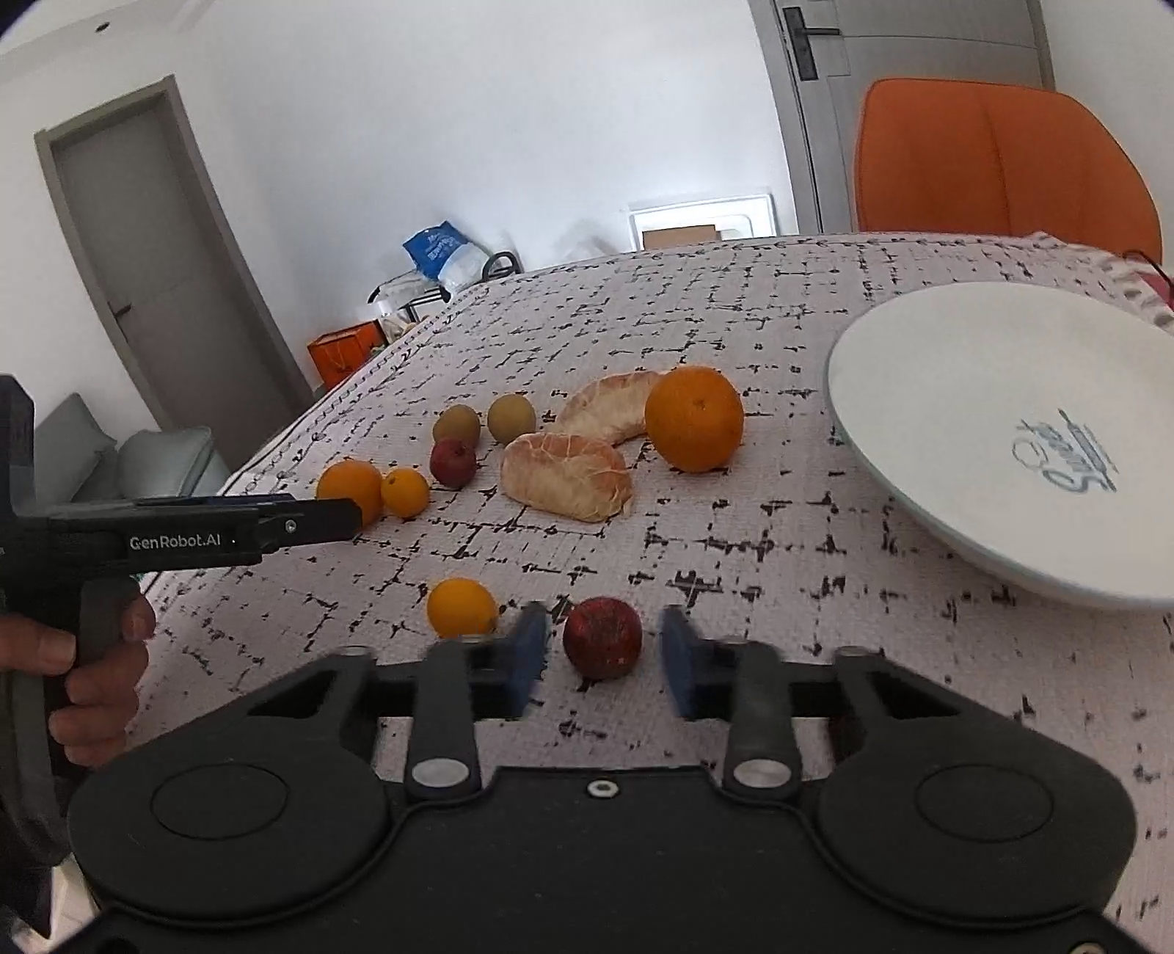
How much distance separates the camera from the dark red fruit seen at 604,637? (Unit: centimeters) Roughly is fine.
15 cm
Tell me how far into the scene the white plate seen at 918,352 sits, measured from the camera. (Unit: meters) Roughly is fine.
0.21 m
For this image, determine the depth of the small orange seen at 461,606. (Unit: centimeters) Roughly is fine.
18 cm
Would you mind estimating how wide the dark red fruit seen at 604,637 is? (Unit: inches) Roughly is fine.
1 in
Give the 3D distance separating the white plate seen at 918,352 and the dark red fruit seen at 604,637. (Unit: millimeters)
184 mm
